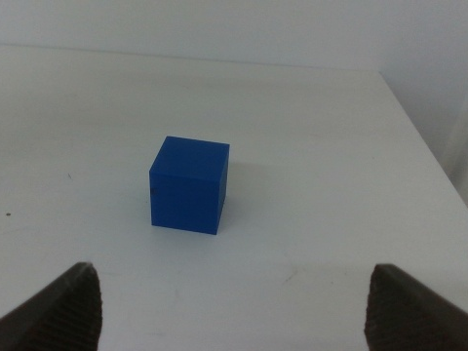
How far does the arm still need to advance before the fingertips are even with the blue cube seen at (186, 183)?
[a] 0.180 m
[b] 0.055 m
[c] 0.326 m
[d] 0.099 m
a
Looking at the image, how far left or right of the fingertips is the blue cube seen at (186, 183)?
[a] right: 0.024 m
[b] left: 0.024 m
b
